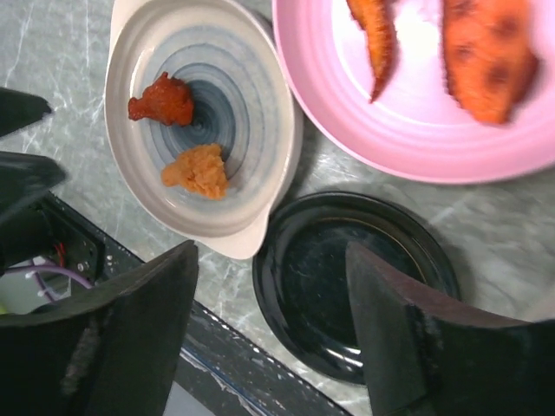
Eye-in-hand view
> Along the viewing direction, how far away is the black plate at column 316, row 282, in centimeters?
26.2
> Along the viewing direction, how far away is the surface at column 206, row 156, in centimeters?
24.1
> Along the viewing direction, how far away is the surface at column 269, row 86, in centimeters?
23.7
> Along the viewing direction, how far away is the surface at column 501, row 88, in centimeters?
16.7
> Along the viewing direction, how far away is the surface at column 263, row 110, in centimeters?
24.3
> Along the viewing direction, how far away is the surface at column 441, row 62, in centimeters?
19.0
